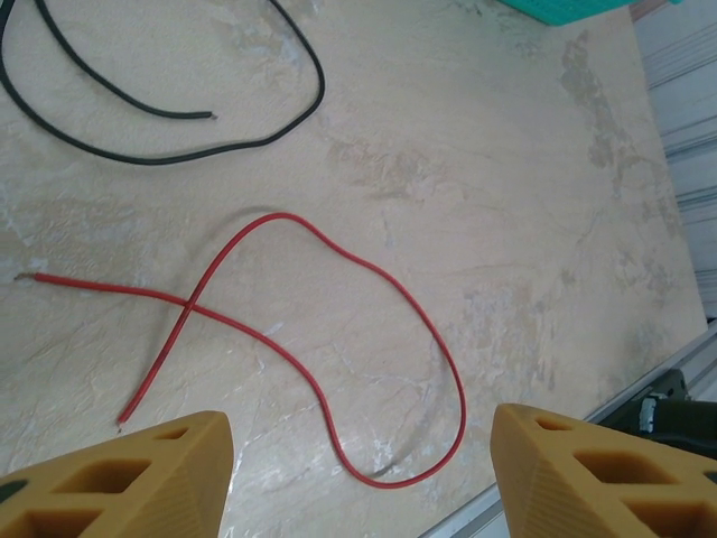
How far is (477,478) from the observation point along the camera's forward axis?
296 mm

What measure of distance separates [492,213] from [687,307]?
1.271 feet

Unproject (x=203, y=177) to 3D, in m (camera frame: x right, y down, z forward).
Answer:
(-0.076, -0.045, 0.220)

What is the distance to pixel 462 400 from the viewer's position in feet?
0.967

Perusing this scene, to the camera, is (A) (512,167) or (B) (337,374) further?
(A) (512,167)

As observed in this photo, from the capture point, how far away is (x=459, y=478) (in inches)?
11.27

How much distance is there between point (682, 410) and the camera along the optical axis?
0.397 metres

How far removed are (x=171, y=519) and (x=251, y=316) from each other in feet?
0.518

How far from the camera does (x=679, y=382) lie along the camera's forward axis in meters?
0.489

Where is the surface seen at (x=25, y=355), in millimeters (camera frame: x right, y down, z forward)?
(-128, 35, 168)

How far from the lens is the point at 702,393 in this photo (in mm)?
540

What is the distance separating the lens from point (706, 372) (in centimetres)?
55.6

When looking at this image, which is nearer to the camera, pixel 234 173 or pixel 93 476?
pixel 93 476

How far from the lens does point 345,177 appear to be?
0.271 meters

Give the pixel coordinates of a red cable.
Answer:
[336, 337]

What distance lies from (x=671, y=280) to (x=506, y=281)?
1.095 ft

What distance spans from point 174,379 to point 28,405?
54mm

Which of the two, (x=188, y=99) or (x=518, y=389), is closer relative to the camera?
(x=188, y=99)
